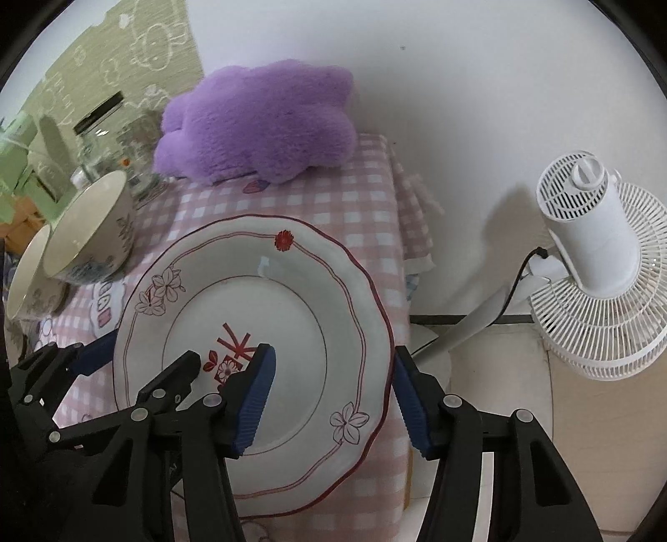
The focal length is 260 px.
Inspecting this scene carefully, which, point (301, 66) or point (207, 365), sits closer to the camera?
point (207, 365)

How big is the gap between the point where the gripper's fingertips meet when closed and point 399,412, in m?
0.054

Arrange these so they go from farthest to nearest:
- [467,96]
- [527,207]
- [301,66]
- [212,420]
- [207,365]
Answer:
[527,207] > [467,96] > [301,66] > [207,365] > [212,420]

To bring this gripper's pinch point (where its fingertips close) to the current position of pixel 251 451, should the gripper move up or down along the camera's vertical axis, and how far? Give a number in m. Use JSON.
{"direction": "down", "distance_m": 0.048}

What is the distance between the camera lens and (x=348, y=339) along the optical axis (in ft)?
0.364

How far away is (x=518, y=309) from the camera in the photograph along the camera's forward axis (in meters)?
0.762

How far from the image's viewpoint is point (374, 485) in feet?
0.370

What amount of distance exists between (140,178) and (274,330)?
27.1 centimetres

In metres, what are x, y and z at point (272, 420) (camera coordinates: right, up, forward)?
(-0.029, -0.067, 0.114)

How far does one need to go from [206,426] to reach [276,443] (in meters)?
0.059

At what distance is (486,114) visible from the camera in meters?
0.225

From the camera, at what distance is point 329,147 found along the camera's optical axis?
0.201m

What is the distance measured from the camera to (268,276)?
5.42 inches

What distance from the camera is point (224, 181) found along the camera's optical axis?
9.35 inches

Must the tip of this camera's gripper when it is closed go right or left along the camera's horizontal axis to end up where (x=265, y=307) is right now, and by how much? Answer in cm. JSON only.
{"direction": "left", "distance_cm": 3.7}

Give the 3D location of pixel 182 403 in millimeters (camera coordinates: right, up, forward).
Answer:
(-86, -68, 119)

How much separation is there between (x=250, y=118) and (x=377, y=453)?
262 mm

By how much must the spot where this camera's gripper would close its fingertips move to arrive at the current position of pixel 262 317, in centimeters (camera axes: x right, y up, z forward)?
(-3.8, 2.0, 0.4)

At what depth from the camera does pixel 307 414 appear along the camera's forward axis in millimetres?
108

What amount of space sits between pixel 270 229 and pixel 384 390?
99 mm

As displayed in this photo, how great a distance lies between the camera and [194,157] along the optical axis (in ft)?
0.662

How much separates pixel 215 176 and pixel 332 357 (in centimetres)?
21.3

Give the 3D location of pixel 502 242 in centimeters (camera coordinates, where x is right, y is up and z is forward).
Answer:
(34.9, 8.8, 43.8)

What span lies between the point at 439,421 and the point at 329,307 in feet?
0.233

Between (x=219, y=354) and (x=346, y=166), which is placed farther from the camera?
(x=346, y=166)

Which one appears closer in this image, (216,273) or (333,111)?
(216,273)

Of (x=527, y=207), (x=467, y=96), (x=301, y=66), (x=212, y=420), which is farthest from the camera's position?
(x=527, y=207)
